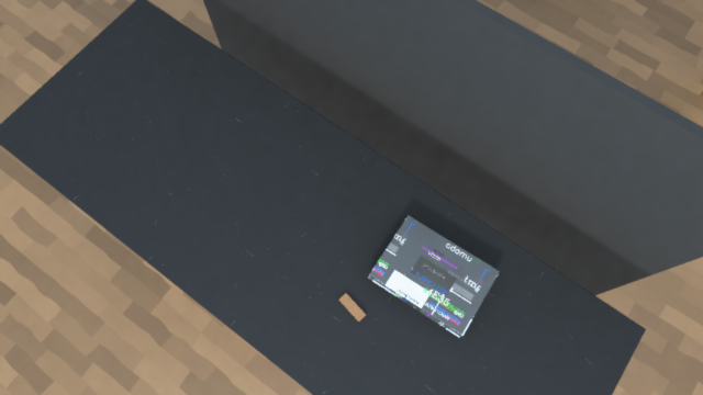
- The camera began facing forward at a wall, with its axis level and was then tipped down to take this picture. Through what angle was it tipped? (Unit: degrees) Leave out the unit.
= 70
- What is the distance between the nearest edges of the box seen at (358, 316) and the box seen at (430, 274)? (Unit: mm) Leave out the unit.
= 57
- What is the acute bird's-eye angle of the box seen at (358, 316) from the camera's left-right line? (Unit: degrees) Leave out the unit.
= 47
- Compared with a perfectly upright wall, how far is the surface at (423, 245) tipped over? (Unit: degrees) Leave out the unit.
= 90
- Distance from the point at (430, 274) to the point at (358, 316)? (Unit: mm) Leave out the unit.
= 172
